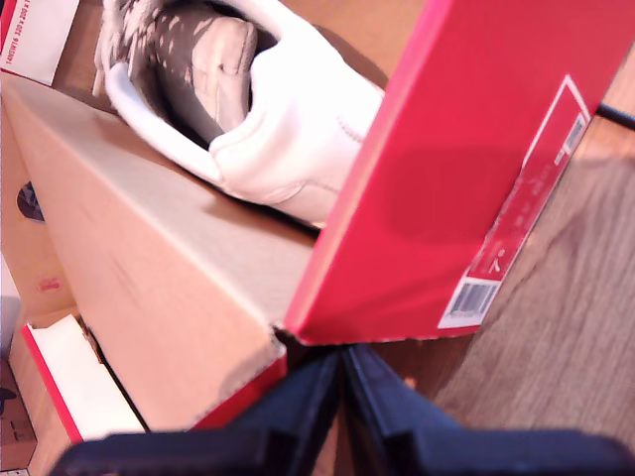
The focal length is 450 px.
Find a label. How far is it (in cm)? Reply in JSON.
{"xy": [566, 123], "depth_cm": 14.8}
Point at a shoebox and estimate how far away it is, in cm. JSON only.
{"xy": [16, 431], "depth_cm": 43.4}
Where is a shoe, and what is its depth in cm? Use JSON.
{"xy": [285, 158], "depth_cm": 15.6}
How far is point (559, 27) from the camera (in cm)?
11.7
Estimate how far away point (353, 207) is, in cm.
9.1
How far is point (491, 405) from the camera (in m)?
0.18
